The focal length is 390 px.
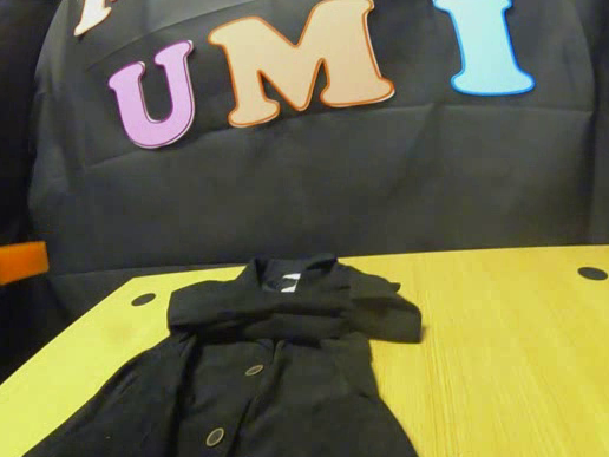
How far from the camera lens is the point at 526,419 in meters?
0.248

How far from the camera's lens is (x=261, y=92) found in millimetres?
812

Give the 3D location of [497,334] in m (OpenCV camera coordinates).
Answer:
(0.222, 0.127, 0.392)

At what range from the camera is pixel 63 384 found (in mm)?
417

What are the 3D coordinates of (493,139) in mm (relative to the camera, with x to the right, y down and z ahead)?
(352, -219, 684)

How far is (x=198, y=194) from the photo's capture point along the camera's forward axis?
3.022 feet

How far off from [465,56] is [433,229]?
0.423 metres

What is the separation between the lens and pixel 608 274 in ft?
1.626

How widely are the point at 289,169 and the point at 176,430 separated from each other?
0.653 m

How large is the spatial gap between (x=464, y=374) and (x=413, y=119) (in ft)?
1.893

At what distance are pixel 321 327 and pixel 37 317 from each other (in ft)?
3.557

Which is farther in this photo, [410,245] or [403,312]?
[410,245]

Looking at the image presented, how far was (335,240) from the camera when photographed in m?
0.850

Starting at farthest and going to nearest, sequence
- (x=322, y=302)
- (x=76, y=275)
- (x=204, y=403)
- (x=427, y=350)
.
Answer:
1. (x=76, y=275)
2. (x=322, y=302)
3. (x=427, y=350)
4. (x=204, y=403)

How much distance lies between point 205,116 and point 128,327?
0.558m

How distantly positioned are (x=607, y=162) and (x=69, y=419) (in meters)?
1.000

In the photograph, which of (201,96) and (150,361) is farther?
(201,96)

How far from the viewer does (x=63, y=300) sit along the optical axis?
3.778 feet

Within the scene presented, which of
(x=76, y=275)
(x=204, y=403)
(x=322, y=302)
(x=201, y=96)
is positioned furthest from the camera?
(x=76, y=275)

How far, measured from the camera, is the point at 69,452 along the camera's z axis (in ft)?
0.883

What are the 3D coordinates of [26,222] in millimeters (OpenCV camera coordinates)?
(-912, -106, 1054)

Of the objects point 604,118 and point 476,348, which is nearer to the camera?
point 476,348

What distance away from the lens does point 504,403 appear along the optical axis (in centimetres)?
27.6
